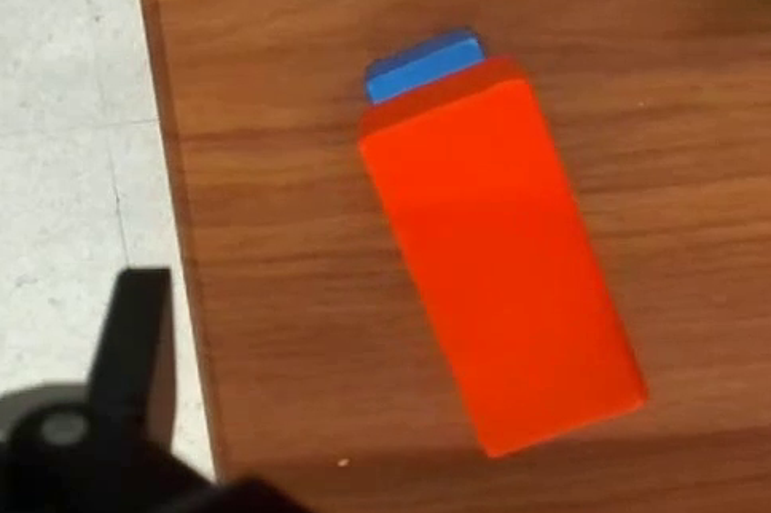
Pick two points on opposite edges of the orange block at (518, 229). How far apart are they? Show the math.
Actual span ~ 2.8 cm
Endpoints: (410, 272), (578, 207)
Apparent span = sqrt((578 - 410)**2 + (272 - 207)**2) = 180 px
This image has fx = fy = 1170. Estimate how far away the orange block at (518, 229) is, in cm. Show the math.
Depth = focal length * actual span / apparent span = 1170 * 2.8 / 180 = 18.2 cm
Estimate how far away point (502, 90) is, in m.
0.18
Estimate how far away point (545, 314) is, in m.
0.19
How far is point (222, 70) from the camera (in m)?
0.30
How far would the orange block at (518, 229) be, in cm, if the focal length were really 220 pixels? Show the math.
Depth = focal length * actual span / apparent span = 220 * 2.8 / 180 = 3.4 cm
